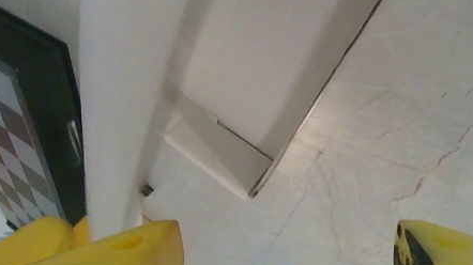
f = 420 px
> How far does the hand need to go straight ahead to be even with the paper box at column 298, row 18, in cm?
approximately 12.2 cm
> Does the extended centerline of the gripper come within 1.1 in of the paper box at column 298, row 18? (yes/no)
yes
